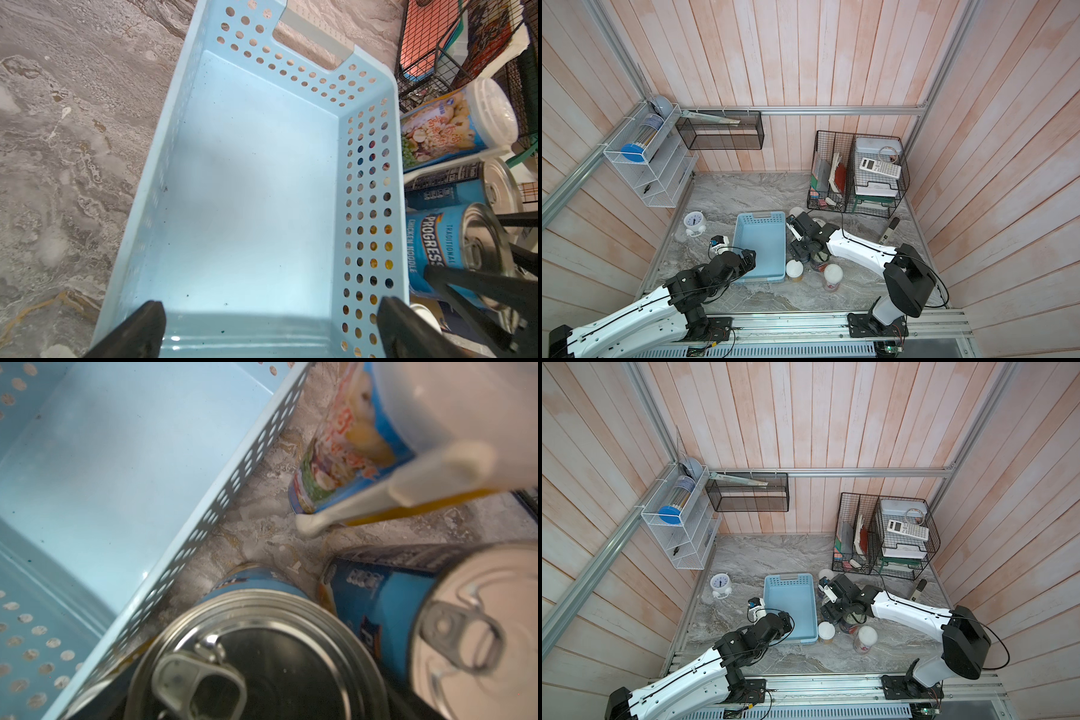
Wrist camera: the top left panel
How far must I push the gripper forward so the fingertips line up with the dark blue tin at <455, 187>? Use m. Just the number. 0.15
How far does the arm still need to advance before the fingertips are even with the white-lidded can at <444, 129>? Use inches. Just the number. 6
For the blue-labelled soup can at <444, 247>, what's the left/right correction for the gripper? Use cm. 14 to the right
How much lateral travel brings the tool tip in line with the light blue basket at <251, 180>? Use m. 0.02 to the left
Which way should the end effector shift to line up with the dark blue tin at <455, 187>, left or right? right
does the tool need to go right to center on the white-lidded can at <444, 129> yes
